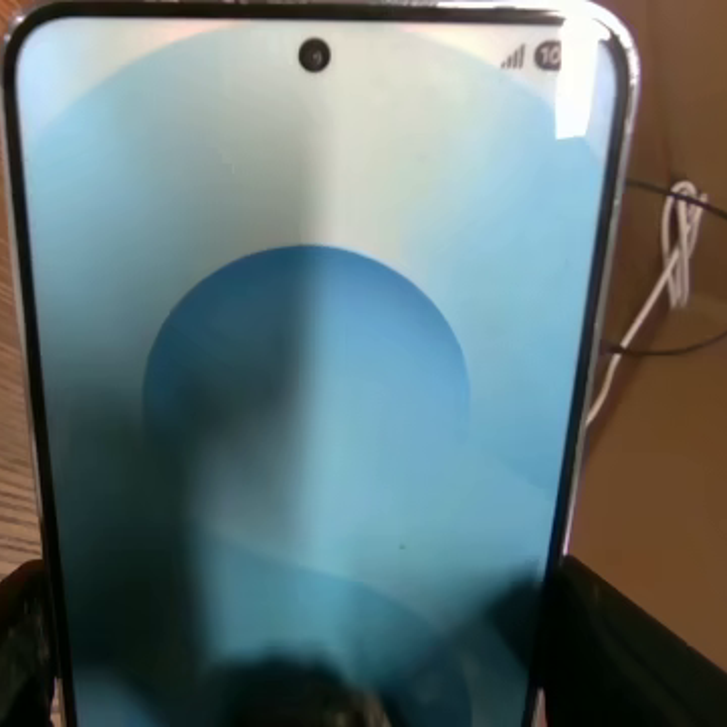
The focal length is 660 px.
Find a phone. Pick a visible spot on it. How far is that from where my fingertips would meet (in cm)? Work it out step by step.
Where the fingertips would meet: at (294, 597), depth: about 9.5 cm
Phone: at (314, 188), depth: about 7.4 cm
Forward = object depth - fingertip depth = 7.4 - 9.5 = -2.1 cm
Right of the fingertips: about 0.2 cm
Down from the fingertips: about -5.4 cm
Straight-line distance = sqrt(forward^2 + right^2 + down^2) = sqrt((-2.1)^2 + 0.2^2 + (-5.4)^2) = 5.8 cm
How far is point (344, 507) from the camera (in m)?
0.084
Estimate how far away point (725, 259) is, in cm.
76.3
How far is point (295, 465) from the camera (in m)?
0.082
